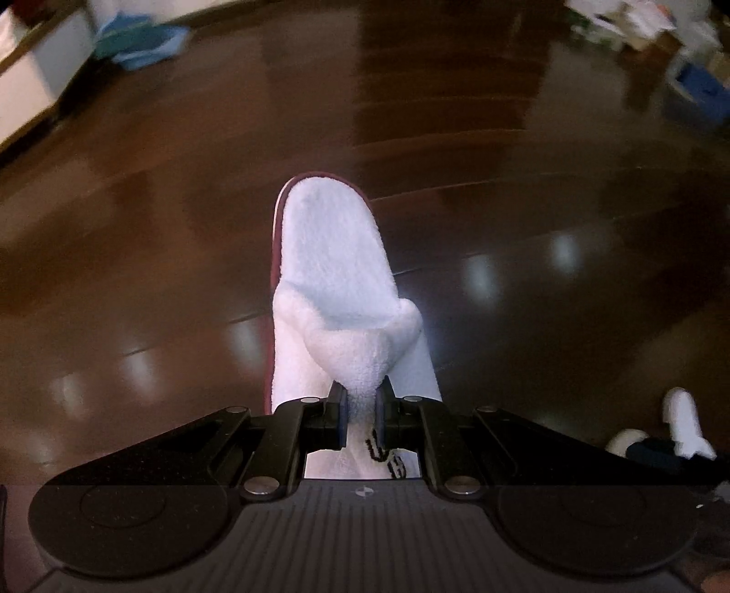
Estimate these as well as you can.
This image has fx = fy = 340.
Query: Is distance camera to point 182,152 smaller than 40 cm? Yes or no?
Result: no
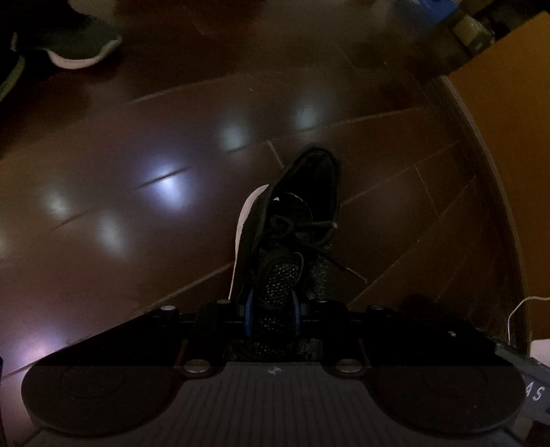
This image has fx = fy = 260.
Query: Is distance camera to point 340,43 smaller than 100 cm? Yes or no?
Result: yes
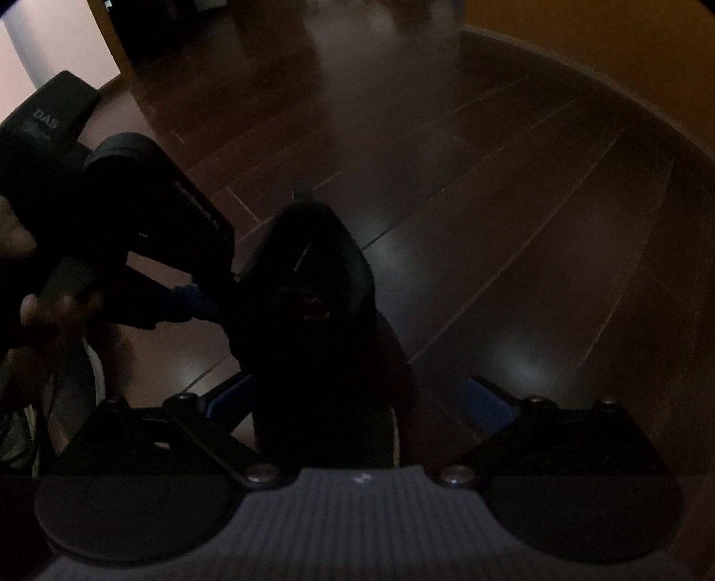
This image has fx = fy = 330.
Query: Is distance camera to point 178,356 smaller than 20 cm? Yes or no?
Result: no
